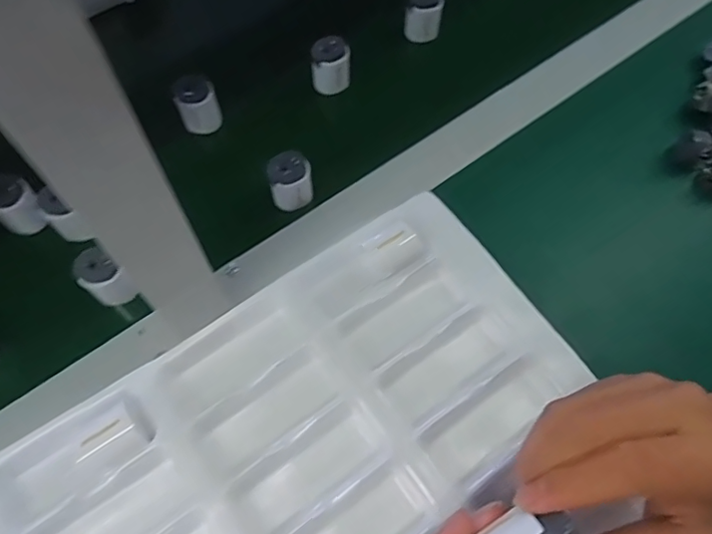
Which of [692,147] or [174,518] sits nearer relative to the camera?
[174,518]

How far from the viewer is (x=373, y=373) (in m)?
0.356

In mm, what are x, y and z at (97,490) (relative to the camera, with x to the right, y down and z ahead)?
(-150, 130, 324)

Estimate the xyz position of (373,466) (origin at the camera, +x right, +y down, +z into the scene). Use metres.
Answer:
(0.011, 0.121, 0.340)

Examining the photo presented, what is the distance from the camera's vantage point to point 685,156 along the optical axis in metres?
0.446

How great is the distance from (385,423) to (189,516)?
12.5 cm

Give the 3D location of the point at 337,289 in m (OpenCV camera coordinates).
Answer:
(-0.013, 0.016, 0.386)

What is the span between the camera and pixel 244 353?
1.217ft

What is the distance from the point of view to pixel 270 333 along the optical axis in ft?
1.235

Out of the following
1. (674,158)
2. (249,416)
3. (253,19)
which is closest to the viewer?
(249,416)

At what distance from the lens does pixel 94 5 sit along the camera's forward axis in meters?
0.502

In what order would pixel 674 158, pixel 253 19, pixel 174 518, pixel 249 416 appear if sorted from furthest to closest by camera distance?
1. pixel 253 19
2. pixel 674 158
3. pixel 249 416
4. pixel 174 518

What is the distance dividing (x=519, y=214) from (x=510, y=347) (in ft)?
1.651

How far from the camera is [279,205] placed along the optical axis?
17.23 inches

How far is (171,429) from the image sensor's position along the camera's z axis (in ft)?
1.124

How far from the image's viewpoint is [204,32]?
0.937 m

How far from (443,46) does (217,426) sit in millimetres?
792

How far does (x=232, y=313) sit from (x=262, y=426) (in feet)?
0.259

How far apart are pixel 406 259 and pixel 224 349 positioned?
0.137m

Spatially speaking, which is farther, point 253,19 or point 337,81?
point 253,19

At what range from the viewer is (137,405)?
0.345 m

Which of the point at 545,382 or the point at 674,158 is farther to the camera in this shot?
the point at 674,158

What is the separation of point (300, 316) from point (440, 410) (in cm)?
11.1
